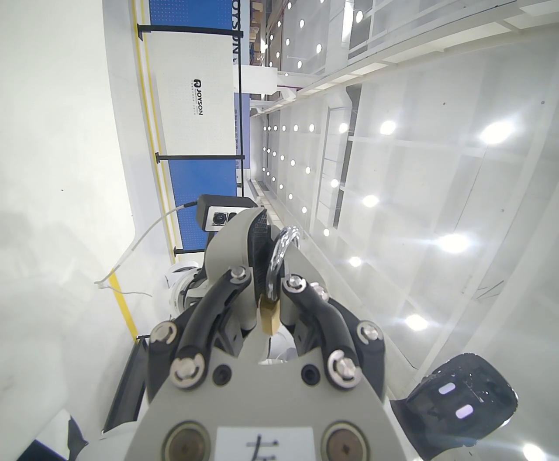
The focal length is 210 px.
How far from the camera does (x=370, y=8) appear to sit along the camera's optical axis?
6.544 m

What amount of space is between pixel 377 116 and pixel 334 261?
19.149 ft

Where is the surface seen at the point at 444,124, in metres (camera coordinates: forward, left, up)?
(5.075, -4.437, 2.739)

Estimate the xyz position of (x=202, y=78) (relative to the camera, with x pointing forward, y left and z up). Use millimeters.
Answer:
(2643, 910, 1991)

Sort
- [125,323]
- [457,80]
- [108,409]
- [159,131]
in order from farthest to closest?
[457,80]
[159,131]
[125,323]
[108,409]

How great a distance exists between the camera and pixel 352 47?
7.520 meters

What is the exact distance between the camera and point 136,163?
2350mm

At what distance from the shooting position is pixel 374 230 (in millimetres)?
7315

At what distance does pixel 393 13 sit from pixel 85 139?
9.524 meters

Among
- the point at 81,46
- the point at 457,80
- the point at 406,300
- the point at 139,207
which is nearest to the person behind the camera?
the point at 81,46

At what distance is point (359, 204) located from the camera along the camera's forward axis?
310.71 inches

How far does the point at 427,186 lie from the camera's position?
5587mm

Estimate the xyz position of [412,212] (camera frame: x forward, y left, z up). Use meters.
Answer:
(6.031, -4.148, 0.556)

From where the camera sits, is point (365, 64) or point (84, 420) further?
point (365, 64)

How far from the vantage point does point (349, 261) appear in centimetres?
853.2

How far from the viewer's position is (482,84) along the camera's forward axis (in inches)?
165.33

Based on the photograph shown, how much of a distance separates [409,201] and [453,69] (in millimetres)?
3459

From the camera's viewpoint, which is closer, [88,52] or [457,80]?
[88,52]

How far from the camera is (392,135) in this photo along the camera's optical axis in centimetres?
644.5

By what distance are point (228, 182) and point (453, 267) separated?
19.089ft

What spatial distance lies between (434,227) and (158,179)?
6573 millimetres

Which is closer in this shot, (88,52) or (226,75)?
(88,52)

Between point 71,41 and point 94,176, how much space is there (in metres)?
0.232
